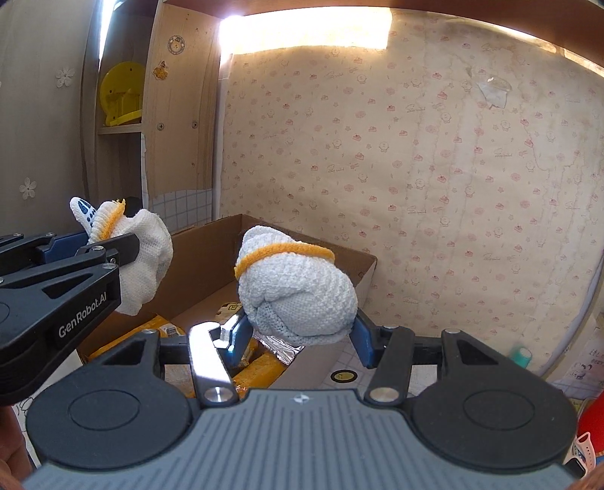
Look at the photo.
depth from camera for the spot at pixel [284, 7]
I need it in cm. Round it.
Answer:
~28 cm
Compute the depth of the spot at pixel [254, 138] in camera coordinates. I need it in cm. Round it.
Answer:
~39 cm
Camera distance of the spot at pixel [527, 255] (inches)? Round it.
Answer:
~10 in
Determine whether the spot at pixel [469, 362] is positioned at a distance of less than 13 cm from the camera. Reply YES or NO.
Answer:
YES
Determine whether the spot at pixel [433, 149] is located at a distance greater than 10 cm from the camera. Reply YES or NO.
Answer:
YES
